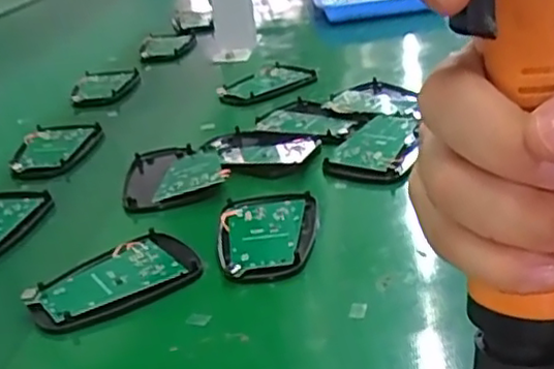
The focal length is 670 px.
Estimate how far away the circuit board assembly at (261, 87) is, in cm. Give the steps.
Endpoints: (223, 103), (312, 69)
Actual span ≈ 9.3 cm
Apparent span = √((312 − 223)² + (103 − 69)²) = 95 px
Distance = focal length × actual span / apparent span = 670 × 9.3 / 95 = 65.6 cm
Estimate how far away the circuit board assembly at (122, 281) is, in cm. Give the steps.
Endpoints: (34, 321), (189, 247)
Actual span ≈ 10.2 cm
Apparent span = √((189 − 34)² + (321 − 247)²) = 172 px
Distance = focal length × actual span / apparent span = 670 × 10.2 / 172 = 39.7 cm
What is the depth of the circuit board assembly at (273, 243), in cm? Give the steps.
Endpoints: (217, 237), (315, 237)
Actual span ≈ 6.2 cm
Apparent span = 315 − 217 = 98 px
Distance = focal length × actual span / apparent span = 670 × 6.2 / 98 = 42.4 cm
